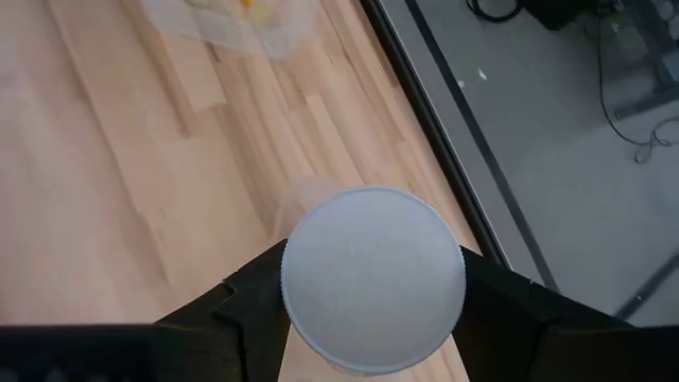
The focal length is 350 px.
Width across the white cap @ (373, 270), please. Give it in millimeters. Best guess: 43 mm.
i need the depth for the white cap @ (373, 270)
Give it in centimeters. Looks like 8.1 cm.
